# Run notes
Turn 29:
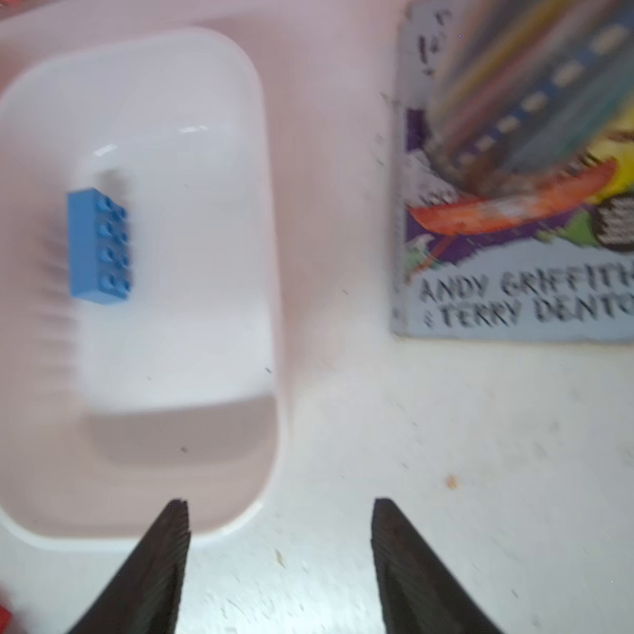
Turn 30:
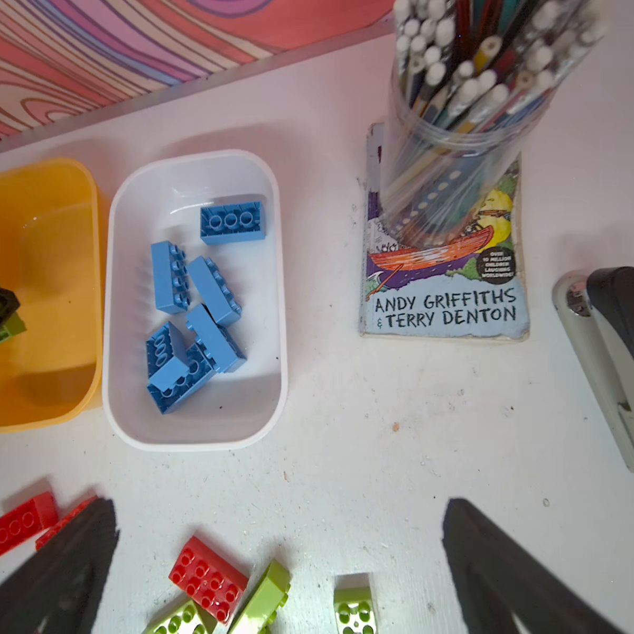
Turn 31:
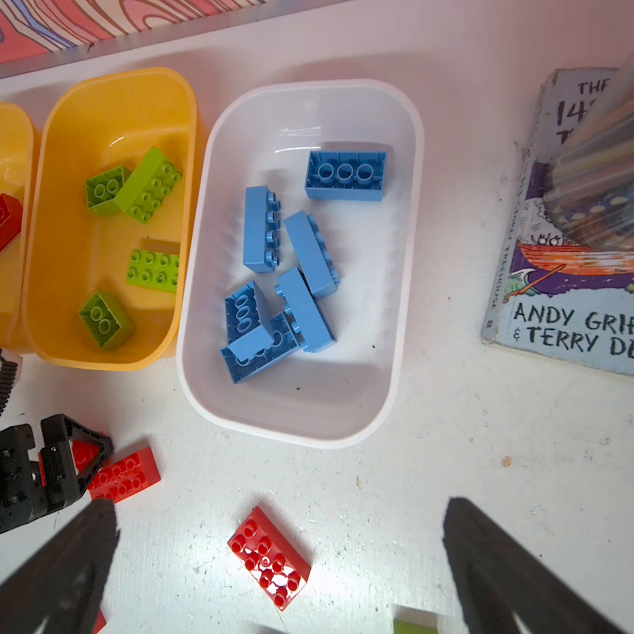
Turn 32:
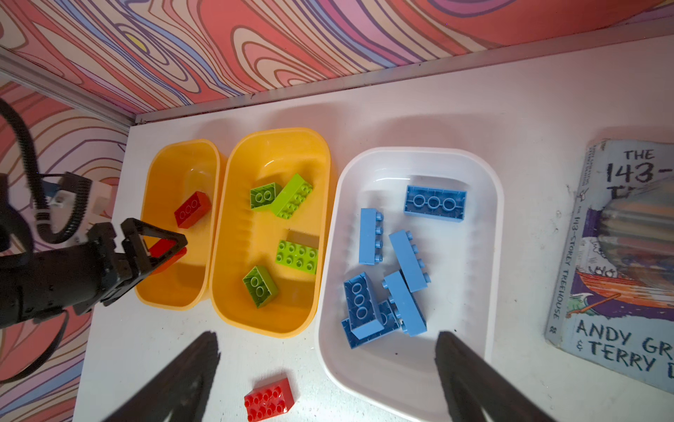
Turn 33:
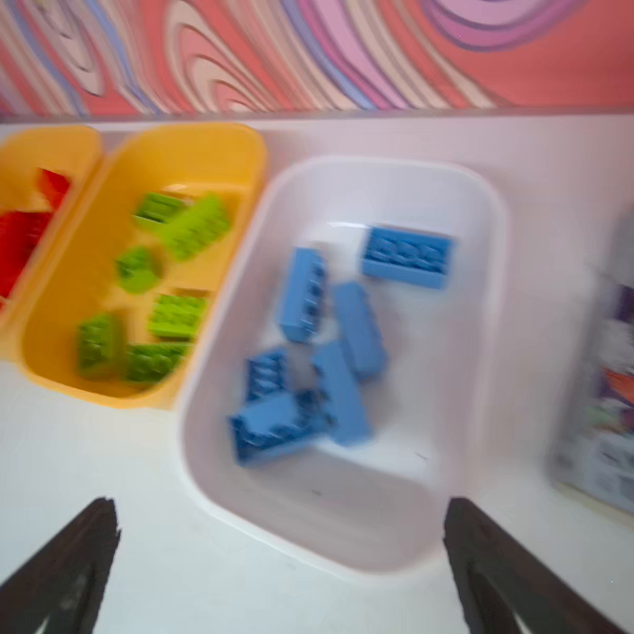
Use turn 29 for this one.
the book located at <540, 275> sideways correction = Right by 14.2 cm.
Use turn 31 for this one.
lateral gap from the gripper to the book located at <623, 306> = Right by 23.0 cm.
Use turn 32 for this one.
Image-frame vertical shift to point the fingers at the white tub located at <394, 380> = Down.
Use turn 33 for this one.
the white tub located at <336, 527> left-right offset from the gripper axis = Right by 4.1 cm.
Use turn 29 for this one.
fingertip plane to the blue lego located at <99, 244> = 15.5 cm.
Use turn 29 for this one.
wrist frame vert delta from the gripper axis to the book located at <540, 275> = Up by 2.1 cm.
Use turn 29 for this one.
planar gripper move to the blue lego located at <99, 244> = Left by 10.7 cm and up by 2.5 cm.
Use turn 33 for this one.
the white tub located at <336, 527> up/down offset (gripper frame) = Down by 12.5 cm.
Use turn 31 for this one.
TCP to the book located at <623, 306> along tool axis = 14.6 cm.
